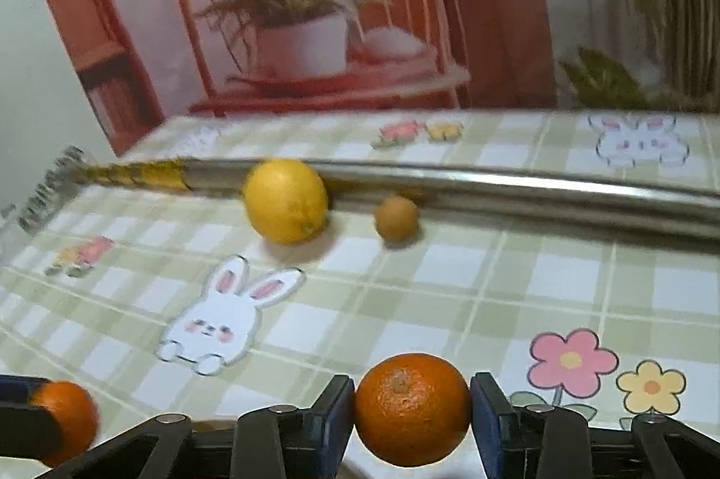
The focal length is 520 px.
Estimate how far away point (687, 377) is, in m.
0.20
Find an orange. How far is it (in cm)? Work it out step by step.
Location: (414, 397)
Edges: (412, 353), (412, 466)
Size in pixels = 466 - 353 = 113 px
True size ~ 2.9 cm
Depth = focal length * true size / size in pixels = 520 * 2.9 / 113 = 13.3 cm
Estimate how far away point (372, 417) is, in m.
0.12
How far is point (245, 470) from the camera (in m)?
0.07
